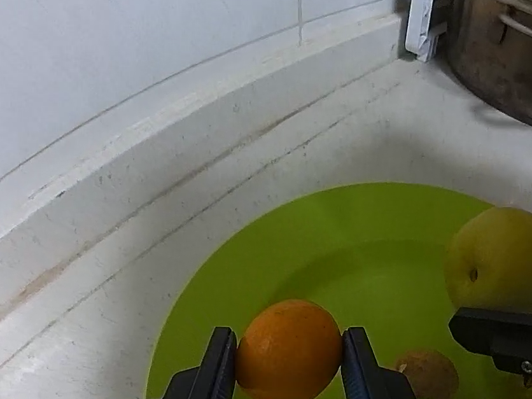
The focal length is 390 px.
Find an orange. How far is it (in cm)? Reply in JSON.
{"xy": [291, 347], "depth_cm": 10.3}
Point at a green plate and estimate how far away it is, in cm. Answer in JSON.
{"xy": [361, 250], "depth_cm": 19.1}
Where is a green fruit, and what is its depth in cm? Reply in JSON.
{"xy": [506, 258], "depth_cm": 12.1}
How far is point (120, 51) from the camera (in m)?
0.17
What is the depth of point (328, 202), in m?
0.20
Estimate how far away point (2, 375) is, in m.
0.16
